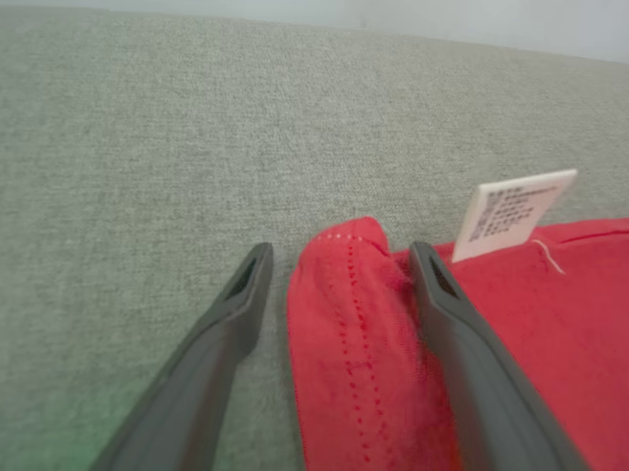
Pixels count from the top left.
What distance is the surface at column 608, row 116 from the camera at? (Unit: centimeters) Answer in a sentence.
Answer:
The surface at column 608, row 116 has a depth from the camera of 19.1 cm.
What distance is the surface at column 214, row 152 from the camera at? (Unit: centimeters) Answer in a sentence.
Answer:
In camera coordinates, the surface at column 214, row 152 has a depth of 11.5 cm.
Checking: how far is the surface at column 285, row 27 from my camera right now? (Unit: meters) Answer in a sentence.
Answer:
The surface at column 285, row 27 sits 0.179 m from the camera.
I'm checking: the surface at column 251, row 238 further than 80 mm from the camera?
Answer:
Yes
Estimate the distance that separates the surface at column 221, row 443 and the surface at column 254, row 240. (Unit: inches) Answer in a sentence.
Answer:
The real-world distance between the surface at column 221, row 443 and the surface at column 254, row 240 is approximately 1.9 in.
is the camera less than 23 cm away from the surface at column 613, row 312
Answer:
Yes
